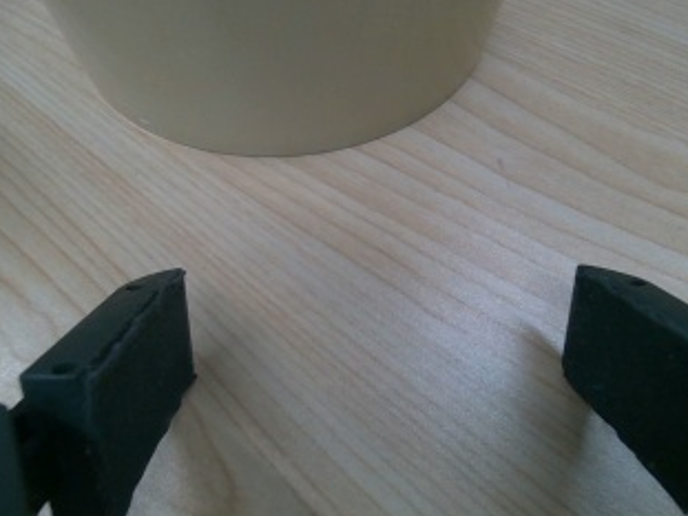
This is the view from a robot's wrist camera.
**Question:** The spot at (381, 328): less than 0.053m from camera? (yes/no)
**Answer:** no

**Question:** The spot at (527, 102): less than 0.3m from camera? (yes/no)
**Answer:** yes

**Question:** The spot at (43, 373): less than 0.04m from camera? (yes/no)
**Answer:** no

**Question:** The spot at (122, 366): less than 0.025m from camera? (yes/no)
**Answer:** no

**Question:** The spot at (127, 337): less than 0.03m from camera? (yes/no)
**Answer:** no

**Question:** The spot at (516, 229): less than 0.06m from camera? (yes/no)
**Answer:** no

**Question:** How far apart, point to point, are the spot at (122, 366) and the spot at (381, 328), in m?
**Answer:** Around 0.059m.

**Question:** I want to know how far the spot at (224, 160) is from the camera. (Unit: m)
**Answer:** Estimated at 0.130m.

